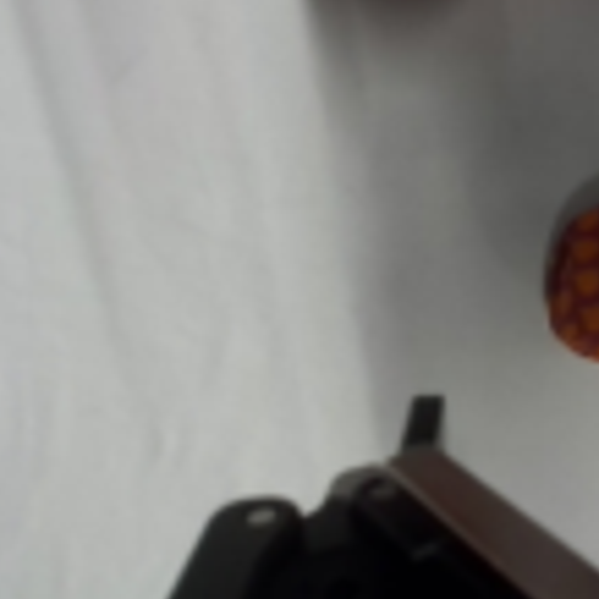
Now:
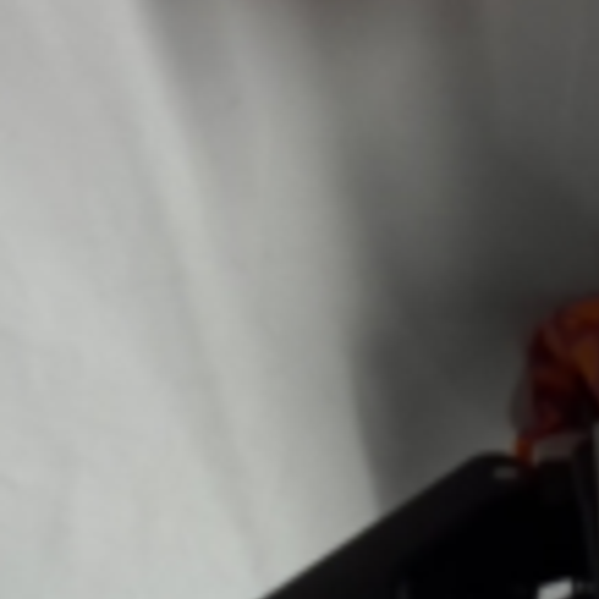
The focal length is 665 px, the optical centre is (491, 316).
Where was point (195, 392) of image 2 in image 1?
[320, 270]
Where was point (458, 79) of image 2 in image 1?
[501, 79]
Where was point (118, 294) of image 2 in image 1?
[278, 202]
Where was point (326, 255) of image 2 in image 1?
[412, 184]
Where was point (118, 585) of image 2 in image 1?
[256, 399]
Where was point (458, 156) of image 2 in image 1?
[497, 126]
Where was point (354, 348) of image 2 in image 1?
[424, 245]
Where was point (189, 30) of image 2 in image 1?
[340, 41]
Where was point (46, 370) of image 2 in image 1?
[227, 250]
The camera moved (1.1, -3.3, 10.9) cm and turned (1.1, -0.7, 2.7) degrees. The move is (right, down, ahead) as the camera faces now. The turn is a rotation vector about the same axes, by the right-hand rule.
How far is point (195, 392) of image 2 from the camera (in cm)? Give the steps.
Match in image 1: (320, 270)
Lens distortion: small
Corrected for the turn = (320, 270) rotated by (-1.1, 0.7, -2.7) degrees = (327, 291)
Parallax in x = 327 − 195 = 132 px
Pixels from centre = 327 − 491 = -164 px
Depth = (focal length × move right − pixels from centre × move ahead) ÷ parallax = (665 × 1.1 − (-164) × 10.9) ÷ 132 = (731.5 − (-1787.6)) ÷ 132 = 2519.1 ÷ 132 = 19.1 cm
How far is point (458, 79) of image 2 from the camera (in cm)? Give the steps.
Match in image 1: (501, 79)
Lens distortion: small
Corrected for the turn = (501, 79) rotated by (-1.1, 0.7, -2.7) degrees = (498, 93)
Parallax in x = 498 − 458 = 40 px
Pixels from centre = 498 − 491 = 7 px
Depth = (focal length × move right − pixels from centre × move ahead) ÷ parallax = (665 × 1.1 − 7 × 10.9) ÷ 40 = (731.5 − 76.3) ÷ 40 = 655.2 ÷ 40 = 16.4 cm
